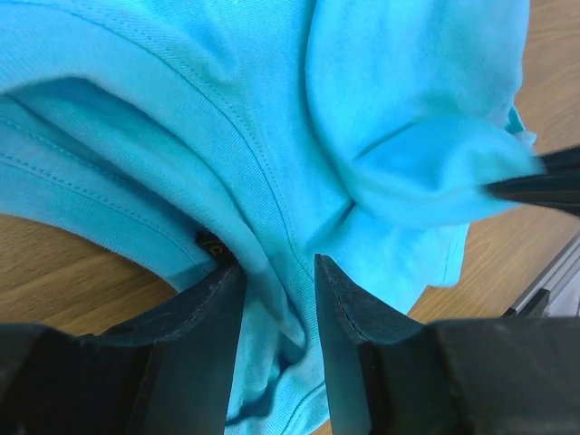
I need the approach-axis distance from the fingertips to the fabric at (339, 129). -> 5.2 cm.
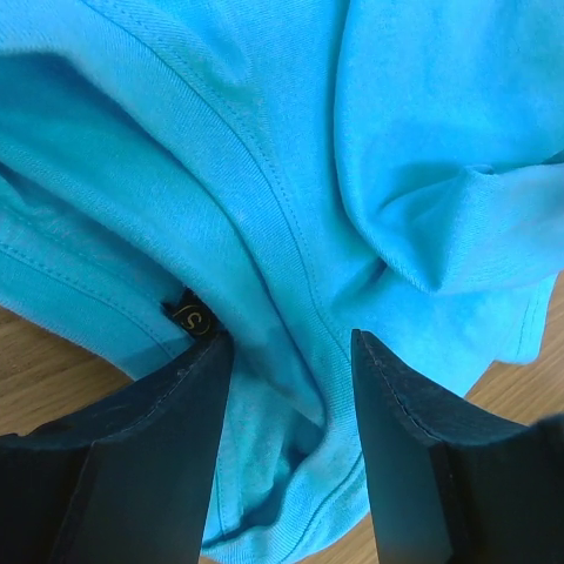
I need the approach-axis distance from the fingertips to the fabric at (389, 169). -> 5.6 cm.
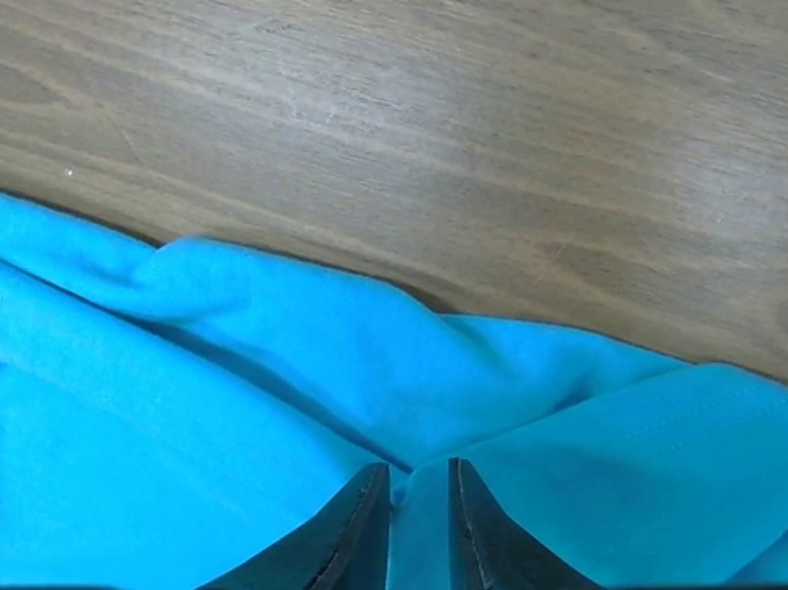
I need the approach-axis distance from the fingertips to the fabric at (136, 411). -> 3.8 cm.
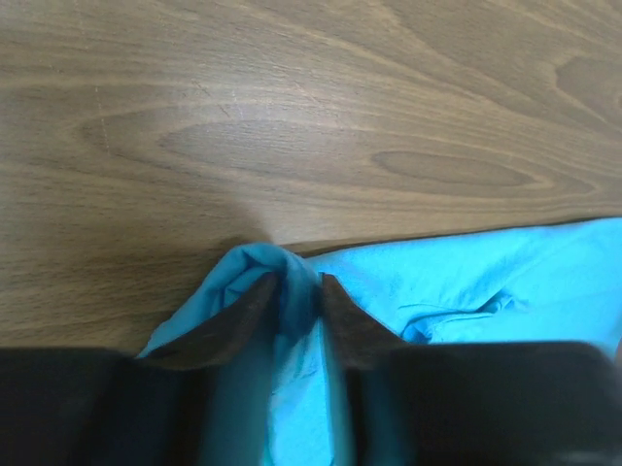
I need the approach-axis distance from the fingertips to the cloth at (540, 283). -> 8.7 cm.
